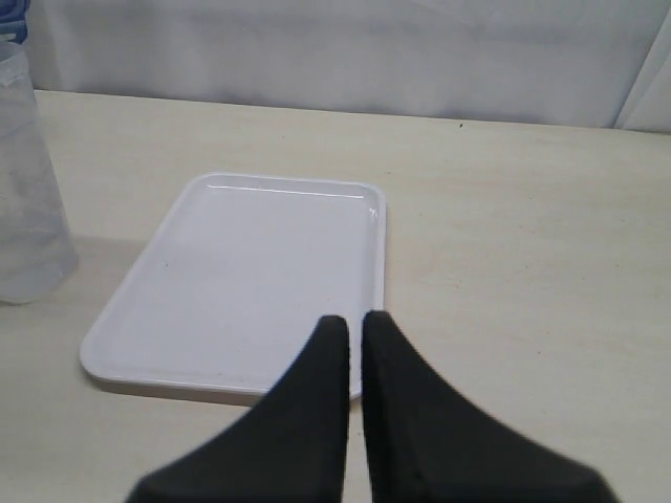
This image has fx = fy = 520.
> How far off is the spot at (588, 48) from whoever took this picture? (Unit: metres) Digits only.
0.644
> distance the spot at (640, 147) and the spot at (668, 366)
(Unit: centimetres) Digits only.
38.8
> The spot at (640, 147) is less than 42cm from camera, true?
Nope.
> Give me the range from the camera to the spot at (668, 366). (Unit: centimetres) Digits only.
36.7
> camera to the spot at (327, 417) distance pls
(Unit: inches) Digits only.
2.8
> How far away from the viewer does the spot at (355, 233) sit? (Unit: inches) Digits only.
18.8
